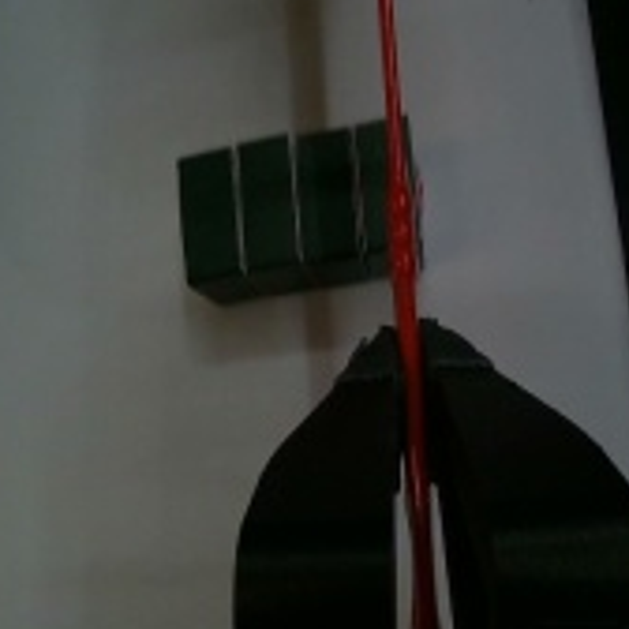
**Question:** Using depth, how far is the point at (234,5) from the point at (256,327)? Answer in a sentence.
**Answer:** That's roughly 4.2 in.

**Question:** The point at (376,177) is how far from the point at (533,95)? Answer in a sentence.
**Answer:** It comes to 3.2 in.

**Question:** How far off is the point at (234,5) from whoever took this picture? Answer in a sentence.
**Answer:** It's about 10.1 in away.

**Question:** Let me know the depth of the point at (376,177). Tell me briefly.
**Answer:** 7.6 in, roughly.

**Question:** Say which is more distant from the camera: the point at (256,327) or the point at (466,552). Answer in a sentence.
**Answer:** My answer is the point at (256,327).

**Question:** depth of the point at (91,24)
Answer in a sentence.
**Answer:** It's about 10.5 in away.

